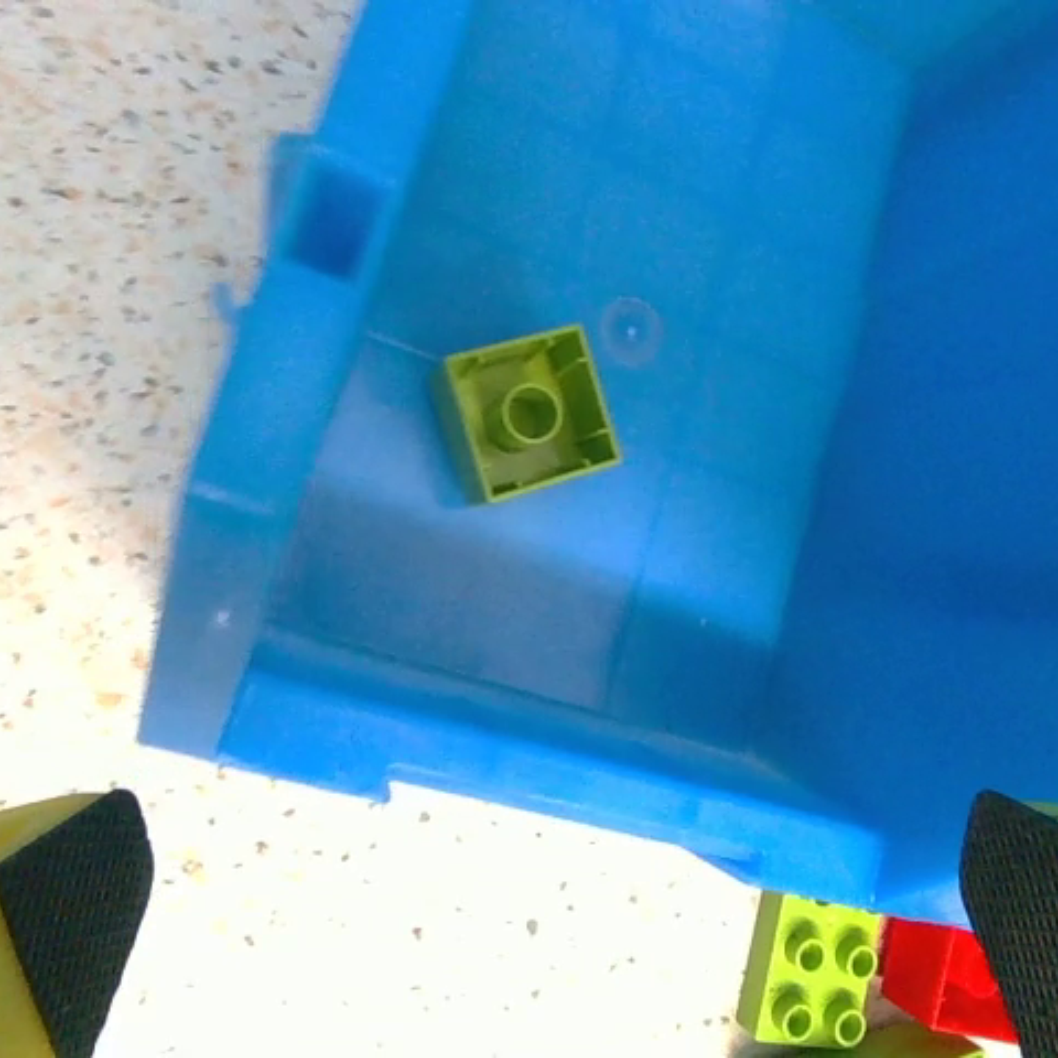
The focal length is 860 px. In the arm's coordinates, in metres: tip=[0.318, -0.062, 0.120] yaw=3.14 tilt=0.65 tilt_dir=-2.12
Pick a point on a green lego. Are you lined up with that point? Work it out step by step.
Green lego: pixel (812, 968)
Where the gripper would land if lowered vertically: (439, 753)
Error right in the image ≈ 0.107 m
Error up in the image ≈ -0.069 m
Image right, in the arm's axes = (cos(yaw), sin(yaw)) = (cos(3.14), sin(3.14)) = (-1.000, 0.002)
Image up, in the arm's axes = (-sin(yaw), cos(yaw)) = (-0.002, -1.000)
Move = error right × image right + error up × image up = 0.107 × (-1.000, 0.002) + (-0.069) × (-0.002, -1.000) = (-0.107, 0.069) m
New position = tip + move = (0.318, -0.062) + (-0.107, 0.069) = (0.211, 0.007) m
Distance to move = √((-0.107)² + 0.069²) = 0.127 m
Lined up (within 0.02 m)? 0.127 ≥ 0.02, so no
